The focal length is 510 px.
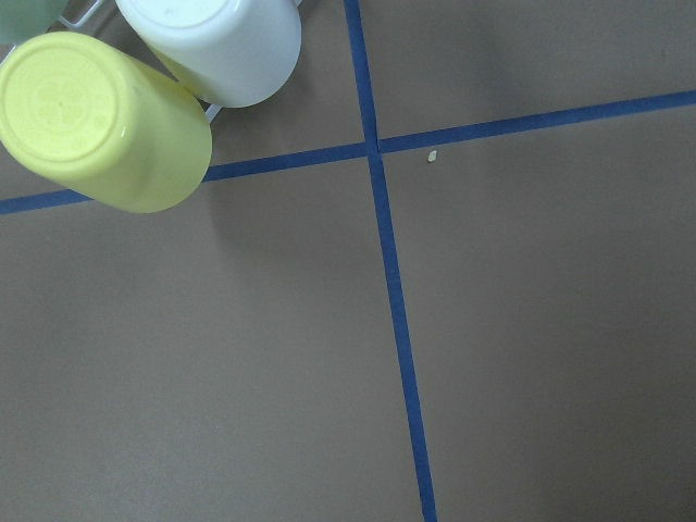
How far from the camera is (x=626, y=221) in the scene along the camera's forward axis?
0.349m

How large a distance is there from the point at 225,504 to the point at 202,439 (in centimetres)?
5.0

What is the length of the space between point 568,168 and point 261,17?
0.771 ft

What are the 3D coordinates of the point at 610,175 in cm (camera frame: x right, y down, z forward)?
(18.0, -6.1, 34.8)

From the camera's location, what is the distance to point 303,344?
356 mm

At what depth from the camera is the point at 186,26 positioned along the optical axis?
0.632ft

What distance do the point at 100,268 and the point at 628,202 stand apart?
1.211ft

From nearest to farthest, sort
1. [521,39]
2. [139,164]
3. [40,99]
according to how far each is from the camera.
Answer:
[40,99] → [139,164] → [521,39]

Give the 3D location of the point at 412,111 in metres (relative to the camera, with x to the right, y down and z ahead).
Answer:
(0.044, -0.105, 0.347)

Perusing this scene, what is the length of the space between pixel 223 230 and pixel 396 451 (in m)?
0.198

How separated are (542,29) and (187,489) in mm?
405

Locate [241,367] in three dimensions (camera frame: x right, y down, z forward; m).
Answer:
(-0.075, 0.073, 0.357)

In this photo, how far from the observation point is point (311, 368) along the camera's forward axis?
0.356 meters

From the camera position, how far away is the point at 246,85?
0.246 meters

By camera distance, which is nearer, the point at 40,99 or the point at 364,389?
the point at 40,99

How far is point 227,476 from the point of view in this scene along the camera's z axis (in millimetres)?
361

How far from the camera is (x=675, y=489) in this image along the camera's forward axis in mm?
358

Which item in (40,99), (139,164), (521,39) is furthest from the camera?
(521,39)

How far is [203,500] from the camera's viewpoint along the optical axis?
0.362 metres

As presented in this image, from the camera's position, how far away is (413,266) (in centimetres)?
35.2

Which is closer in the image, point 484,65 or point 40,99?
point 40,99
